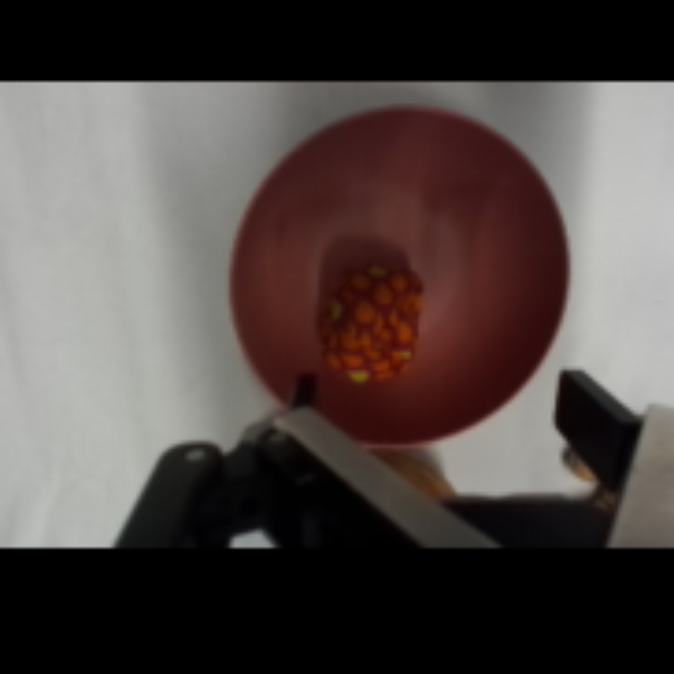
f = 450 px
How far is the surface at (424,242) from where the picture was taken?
Approximately 0.271 m.
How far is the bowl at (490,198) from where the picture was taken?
Approximately 0.240 m.
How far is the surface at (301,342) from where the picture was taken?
Approximately 0.265 m.
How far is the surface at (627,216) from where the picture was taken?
Approximately 0.277 m.
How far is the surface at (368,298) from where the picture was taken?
Approximately 0.251 m.
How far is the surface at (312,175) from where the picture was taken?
Approximately 0.230 m.
